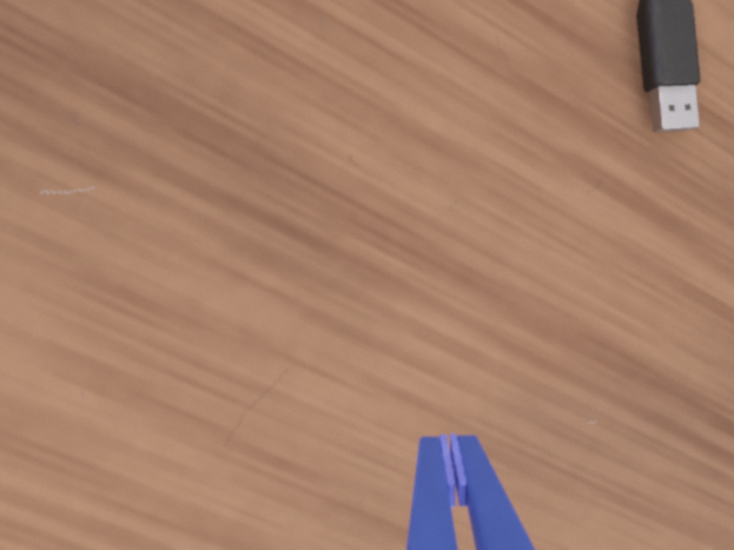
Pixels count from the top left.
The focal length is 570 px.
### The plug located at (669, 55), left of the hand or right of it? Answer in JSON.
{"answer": "right"}

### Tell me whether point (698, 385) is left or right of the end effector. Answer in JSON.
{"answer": "right"}

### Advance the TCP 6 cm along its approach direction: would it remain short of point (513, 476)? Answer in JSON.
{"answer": false}

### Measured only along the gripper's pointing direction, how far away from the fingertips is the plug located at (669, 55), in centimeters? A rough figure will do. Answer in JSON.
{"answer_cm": 5}

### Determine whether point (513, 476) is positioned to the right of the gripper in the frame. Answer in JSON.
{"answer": true}

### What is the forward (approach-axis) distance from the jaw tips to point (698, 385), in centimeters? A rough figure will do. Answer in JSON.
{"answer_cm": 4}

